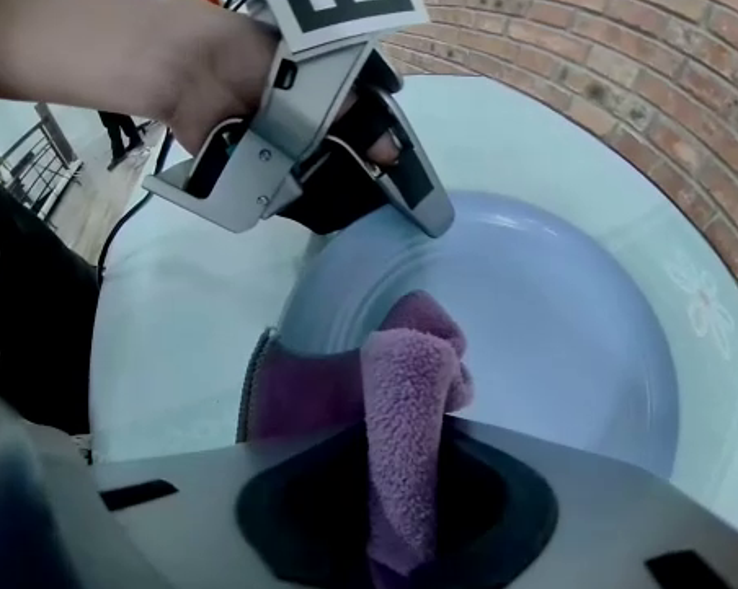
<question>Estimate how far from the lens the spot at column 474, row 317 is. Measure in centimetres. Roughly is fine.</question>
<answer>I'd estimate 15 cm.</answer>
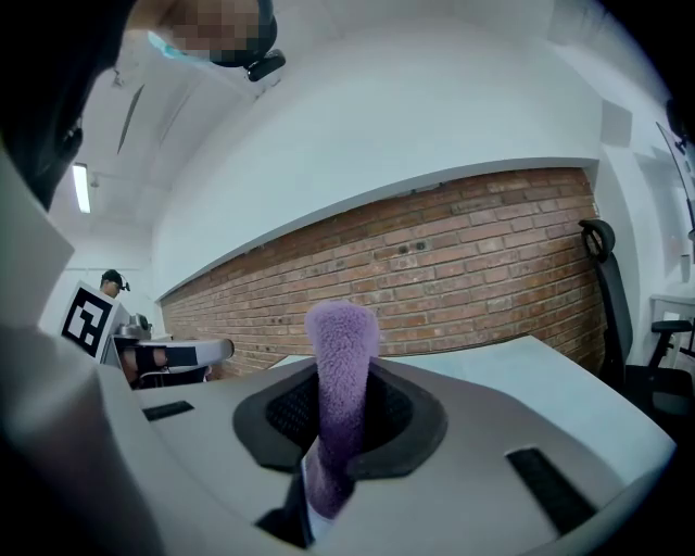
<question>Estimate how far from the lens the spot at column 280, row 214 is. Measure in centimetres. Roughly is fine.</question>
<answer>I'd estimate 71 cm.</answer>
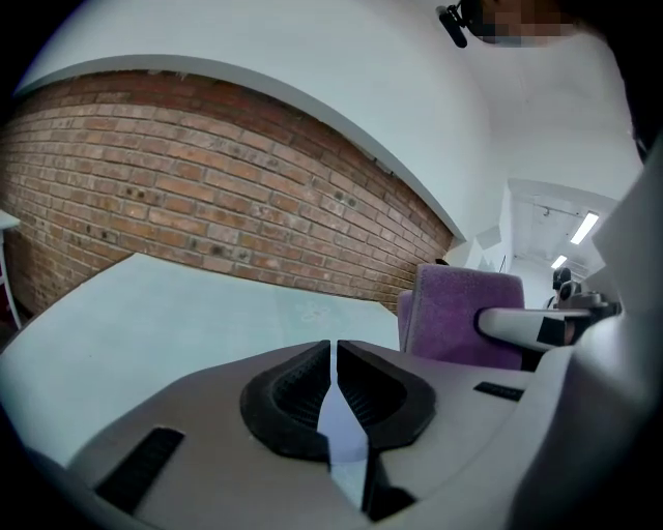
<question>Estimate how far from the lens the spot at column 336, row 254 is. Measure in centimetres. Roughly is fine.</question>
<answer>I'd estimate 71 cm.</answer>
